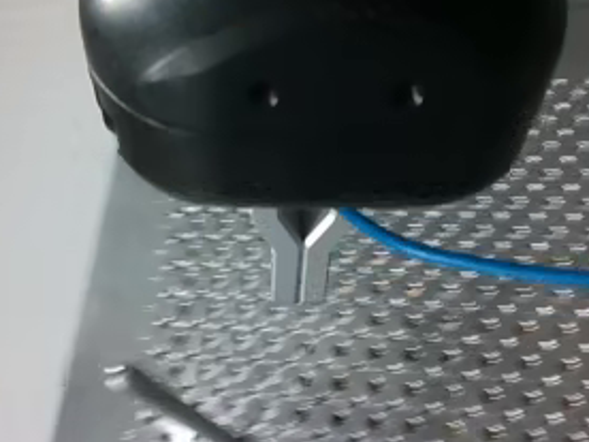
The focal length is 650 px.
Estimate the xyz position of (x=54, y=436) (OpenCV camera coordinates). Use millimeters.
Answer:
(-145, 130, 380)

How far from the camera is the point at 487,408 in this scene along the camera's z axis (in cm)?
35.2

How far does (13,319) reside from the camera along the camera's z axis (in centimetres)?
42.4

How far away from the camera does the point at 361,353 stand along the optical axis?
375 mm

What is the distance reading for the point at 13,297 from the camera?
43.2 centimetres

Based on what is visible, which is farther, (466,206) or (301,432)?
(466,206)

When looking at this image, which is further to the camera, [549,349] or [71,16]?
[71,16]

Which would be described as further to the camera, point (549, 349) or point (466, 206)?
point (466, 206)

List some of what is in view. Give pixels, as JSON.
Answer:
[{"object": "blue cable", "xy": [519, 270]}]

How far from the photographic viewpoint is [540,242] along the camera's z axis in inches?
15.39

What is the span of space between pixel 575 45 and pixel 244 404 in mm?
319

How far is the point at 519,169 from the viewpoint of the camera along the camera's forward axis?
0.415m

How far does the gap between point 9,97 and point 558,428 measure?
468 millimetres

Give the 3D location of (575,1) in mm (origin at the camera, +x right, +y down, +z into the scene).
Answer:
(192, -151, 469)

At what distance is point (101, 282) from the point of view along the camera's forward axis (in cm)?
42.2

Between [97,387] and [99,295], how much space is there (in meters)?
0.061

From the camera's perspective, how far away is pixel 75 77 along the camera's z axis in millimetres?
532

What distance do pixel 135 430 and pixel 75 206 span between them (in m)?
0.174
